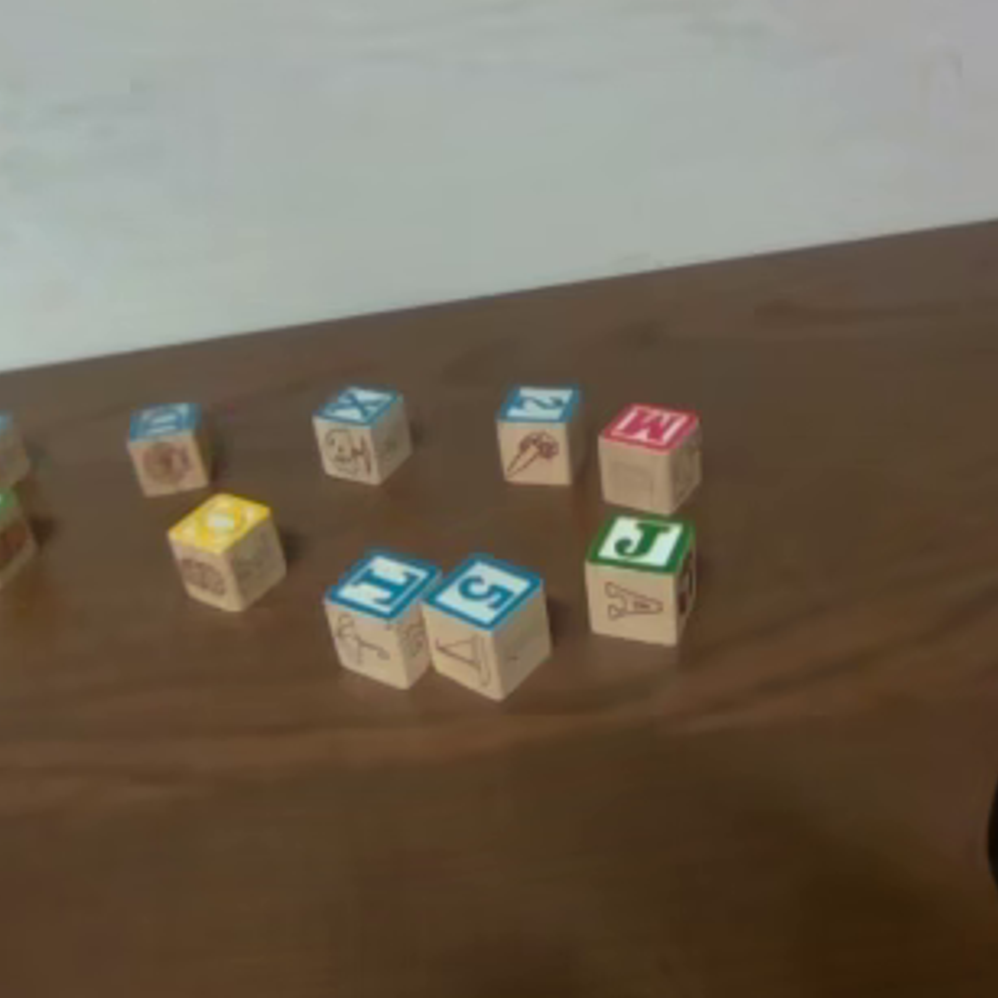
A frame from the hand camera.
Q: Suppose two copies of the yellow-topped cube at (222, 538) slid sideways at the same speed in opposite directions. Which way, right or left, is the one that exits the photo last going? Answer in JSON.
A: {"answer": "right"}
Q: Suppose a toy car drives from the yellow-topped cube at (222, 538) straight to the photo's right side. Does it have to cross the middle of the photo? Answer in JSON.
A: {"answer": "yes"}
